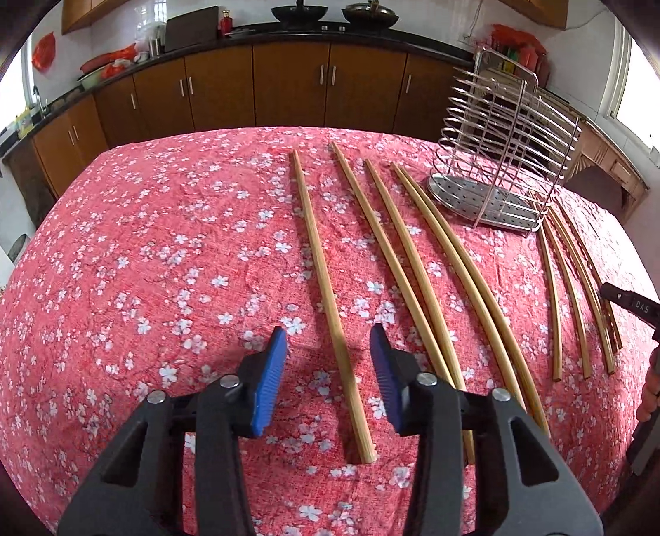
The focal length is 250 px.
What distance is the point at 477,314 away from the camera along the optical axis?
0.144 metres

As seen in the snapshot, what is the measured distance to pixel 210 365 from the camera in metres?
0.115

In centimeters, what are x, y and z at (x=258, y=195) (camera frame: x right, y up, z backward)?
(-5.9, 6.1, -20.1)

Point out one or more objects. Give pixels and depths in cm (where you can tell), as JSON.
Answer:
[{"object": "wire utensil rack", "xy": [507, 157]}, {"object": "red floral tablecloth", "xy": [144, 248], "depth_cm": 15.7}]

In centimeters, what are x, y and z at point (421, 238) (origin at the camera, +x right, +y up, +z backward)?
(7.0, 2.3, -18.4)

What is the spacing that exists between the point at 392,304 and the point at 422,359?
0.122 ft

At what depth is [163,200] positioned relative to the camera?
19.3 centimetres

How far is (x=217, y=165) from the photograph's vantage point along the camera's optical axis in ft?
0.749

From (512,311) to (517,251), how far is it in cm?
7.2

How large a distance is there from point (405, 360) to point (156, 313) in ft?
0.458

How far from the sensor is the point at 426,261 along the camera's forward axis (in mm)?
169

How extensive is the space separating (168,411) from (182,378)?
0.193 feet

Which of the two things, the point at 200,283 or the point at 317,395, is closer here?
the point at 317,395

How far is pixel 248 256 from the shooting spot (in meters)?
0.160

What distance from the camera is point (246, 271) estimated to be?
153 mm

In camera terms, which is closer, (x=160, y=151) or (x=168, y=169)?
(x=168, y=169)

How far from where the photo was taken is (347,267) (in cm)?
16.1
